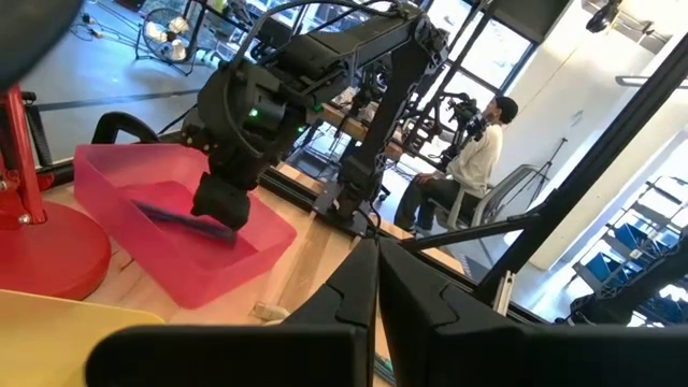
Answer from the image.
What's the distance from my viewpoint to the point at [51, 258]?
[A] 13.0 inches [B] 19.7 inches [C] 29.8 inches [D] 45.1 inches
A
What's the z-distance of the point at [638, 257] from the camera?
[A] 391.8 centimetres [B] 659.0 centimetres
A
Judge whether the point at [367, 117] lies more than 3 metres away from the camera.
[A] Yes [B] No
B
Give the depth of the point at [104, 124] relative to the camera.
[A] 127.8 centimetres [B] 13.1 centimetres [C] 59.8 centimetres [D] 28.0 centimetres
C
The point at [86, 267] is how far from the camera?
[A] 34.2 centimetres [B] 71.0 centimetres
A
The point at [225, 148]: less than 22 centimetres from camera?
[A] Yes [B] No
B
